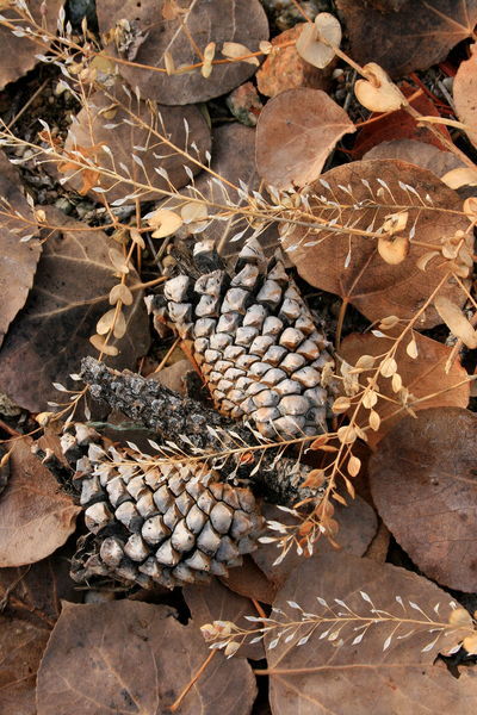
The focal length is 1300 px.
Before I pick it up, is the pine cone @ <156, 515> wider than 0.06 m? no
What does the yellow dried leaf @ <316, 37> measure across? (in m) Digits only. 0.009
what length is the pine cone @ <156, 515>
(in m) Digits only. 0.042
